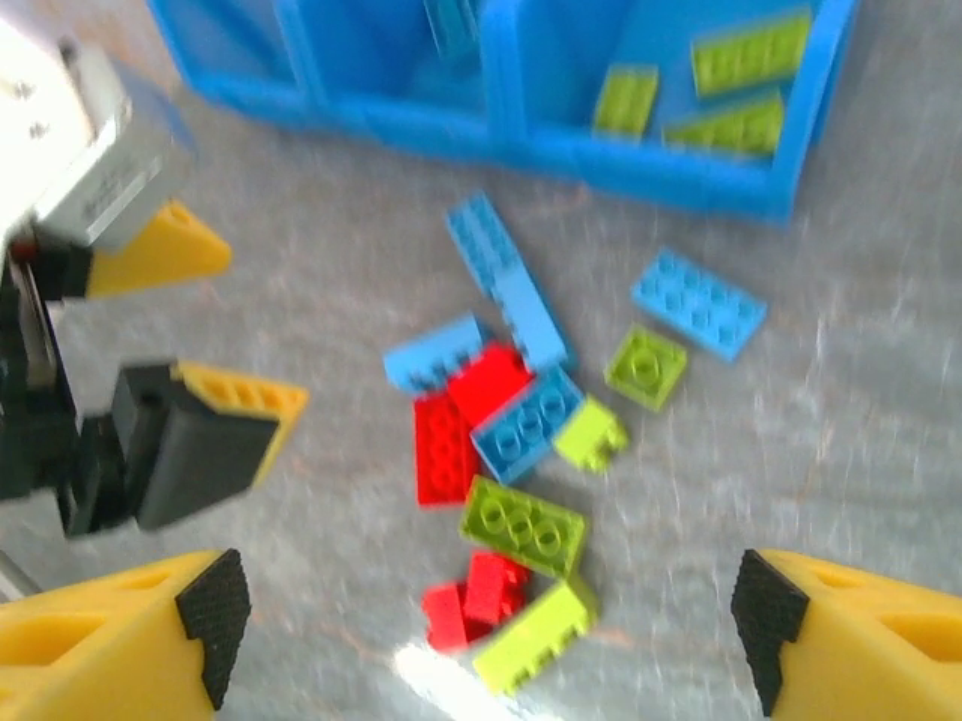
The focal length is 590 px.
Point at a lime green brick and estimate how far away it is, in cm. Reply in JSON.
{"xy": [562, 615], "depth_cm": 28.1}
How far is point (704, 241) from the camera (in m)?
0.33
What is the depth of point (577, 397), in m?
0.32
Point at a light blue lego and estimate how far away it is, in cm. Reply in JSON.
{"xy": [689, 299], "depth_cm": 30.9}
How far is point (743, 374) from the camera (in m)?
0.31
